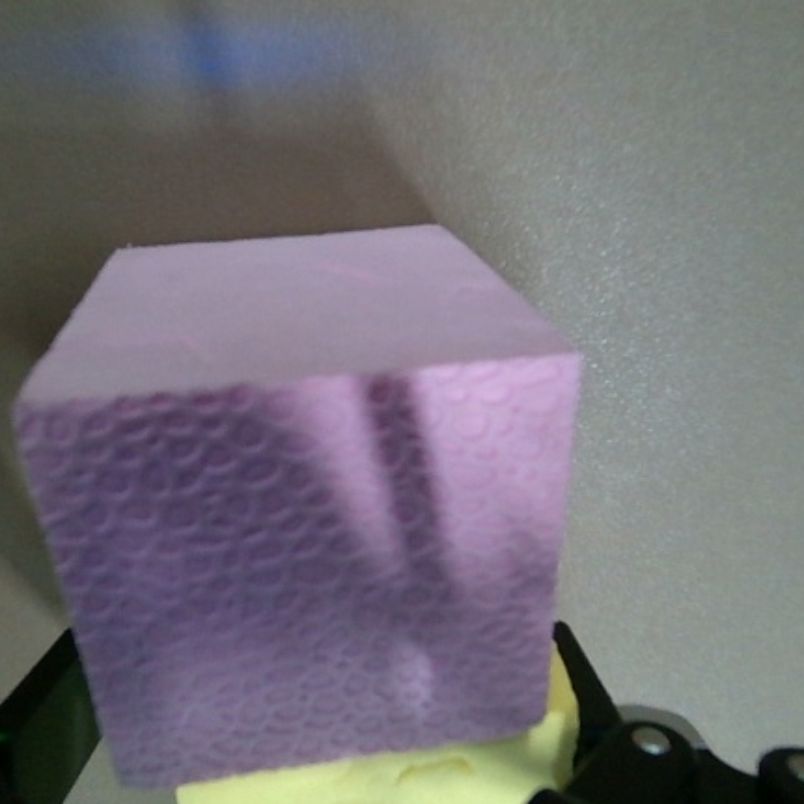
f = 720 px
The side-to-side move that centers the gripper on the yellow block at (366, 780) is 1.0 centimeters right.
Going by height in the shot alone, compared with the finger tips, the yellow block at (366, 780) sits lower.
